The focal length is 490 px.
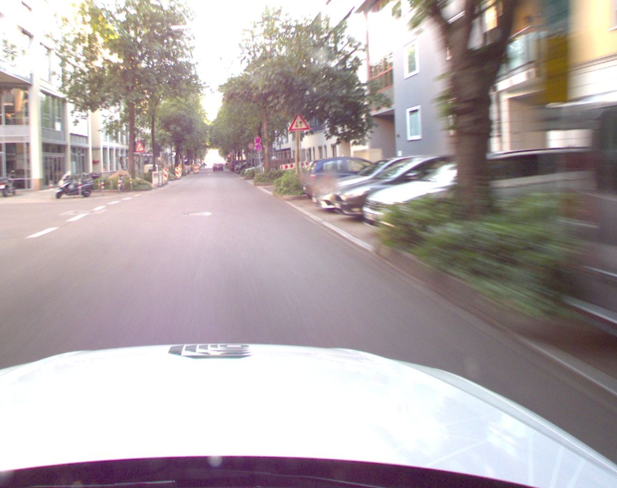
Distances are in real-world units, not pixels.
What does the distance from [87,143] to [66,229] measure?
32508 mm

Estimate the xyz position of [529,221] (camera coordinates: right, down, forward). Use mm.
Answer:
(2224, -285, 5820)

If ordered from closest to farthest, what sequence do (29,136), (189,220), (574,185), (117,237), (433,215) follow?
(574,185) → (433,215) → (117,237) → (189,220) → (29,136)

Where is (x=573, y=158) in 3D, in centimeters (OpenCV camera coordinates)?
(188, -66, 408)

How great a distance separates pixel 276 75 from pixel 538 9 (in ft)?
41.9

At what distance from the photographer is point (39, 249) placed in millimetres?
8308

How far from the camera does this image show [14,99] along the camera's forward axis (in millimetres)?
30470

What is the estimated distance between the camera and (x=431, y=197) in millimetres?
8411

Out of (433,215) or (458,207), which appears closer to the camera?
(458,207)

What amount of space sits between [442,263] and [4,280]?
223 inches

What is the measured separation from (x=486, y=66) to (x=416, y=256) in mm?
2603

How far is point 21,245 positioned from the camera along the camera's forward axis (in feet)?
28.8

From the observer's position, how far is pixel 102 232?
33.5ft

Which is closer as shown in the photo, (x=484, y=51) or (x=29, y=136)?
(x=484, y=51)

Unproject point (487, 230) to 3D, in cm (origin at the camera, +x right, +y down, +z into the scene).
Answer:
(175, -18, 562)

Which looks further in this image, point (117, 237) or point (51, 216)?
point (51, 216)

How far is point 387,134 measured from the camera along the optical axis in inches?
1172

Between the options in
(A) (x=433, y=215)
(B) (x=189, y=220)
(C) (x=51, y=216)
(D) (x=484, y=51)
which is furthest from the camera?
(C) (x=51, y=216)

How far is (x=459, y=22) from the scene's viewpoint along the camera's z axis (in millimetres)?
6519

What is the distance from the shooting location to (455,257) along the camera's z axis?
21.1ft

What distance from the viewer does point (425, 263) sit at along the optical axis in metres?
6.49

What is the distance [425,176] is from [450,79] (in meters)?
4.11

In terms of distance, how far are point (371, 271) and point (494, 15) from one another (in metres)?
3.82
